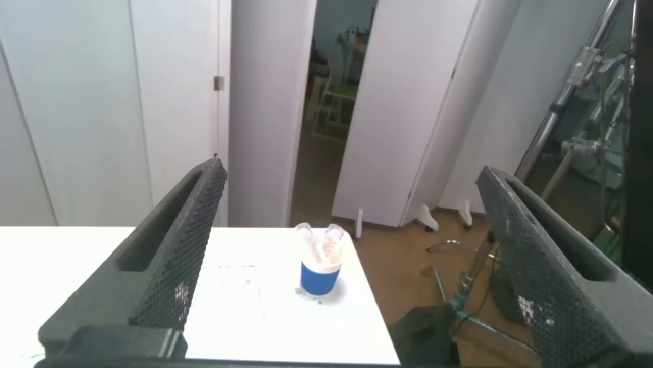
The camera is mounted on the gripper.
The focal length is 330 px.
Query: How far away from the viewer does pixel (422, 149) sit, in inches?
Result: approximately 63.5 inches
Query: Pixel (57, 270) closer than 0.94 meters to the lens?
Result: yes
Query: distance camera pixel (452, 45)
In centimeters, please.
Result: approximately 135.3 centimeters
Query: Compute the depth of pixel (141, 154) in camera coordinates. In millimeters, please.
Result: approximately 1308 millimeters
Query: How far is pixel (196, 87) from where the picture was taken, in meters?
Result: approximately 1.015 meters
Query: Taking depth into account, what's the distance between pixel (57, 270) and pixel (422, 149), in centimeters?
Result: approximately 144.8 centimeters
